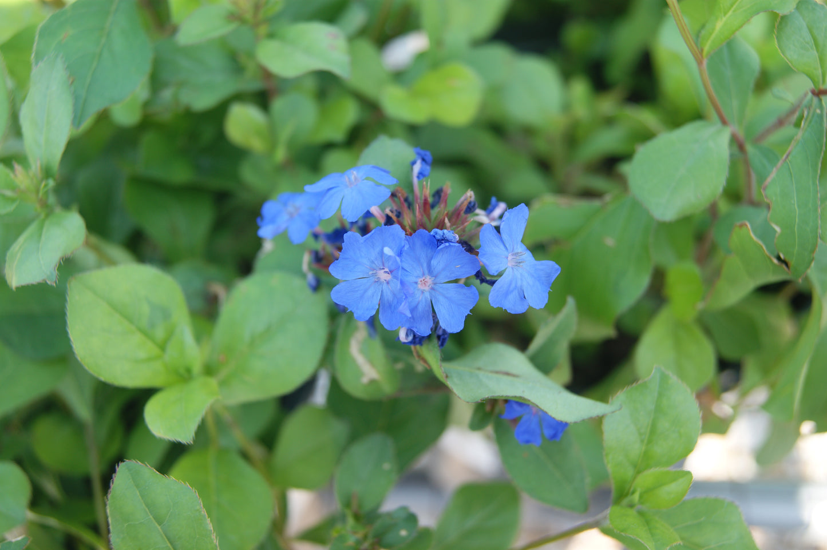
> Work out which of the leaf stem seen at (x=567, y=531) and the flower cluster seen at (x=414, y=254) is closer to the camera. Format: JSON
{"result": "flower cluster"}
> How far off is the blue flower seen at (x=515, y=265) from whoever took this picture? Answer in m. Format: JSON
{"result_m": 0.154}
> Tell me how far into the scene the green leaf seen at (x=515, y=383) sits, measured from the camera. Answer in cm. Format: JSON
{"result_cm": 15.8}
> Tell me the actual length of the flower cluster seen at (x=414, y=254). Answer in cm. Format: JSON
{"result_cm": 5.6}
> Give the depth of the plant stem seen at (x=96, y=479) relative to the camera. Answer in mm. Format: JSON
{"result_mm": 224}
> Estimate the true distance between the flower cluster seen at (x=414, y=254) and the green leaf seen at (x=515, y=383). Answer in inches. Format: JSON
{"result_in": 1.3}
